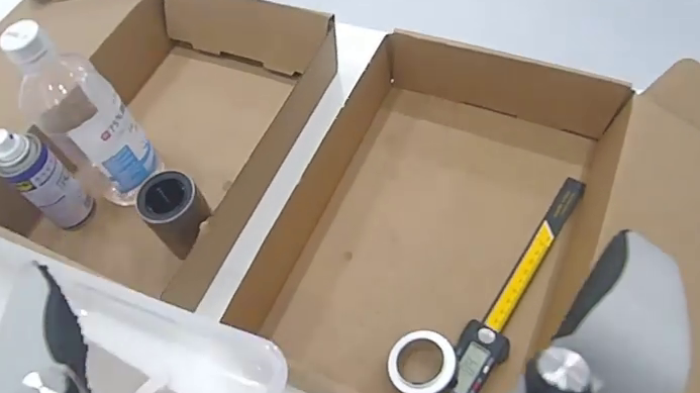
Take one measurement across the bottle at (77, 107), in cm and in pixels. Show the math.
Physical size ≈ 6.2 cm
Opposite edges: (49, 136), (106, 79)
Apparent size = √((106 − 49)² + (136 − 79)²) = 81 px
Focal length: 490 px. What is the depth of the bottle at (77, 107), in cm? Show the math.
Depth = focal length × physical size ÷ apparent size = 490 × 6.2 ÷ 81 = 37.5 cm
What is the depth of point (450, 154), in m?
0.449
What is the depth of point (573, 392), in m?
0.078
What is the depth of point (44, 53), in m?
0.330
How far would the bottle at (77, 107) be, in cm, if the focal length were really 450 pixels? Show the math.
Depth = focal length × physical size ÷ apparent size = 450 × 6.2 ÷ 81 = 34.4 cm
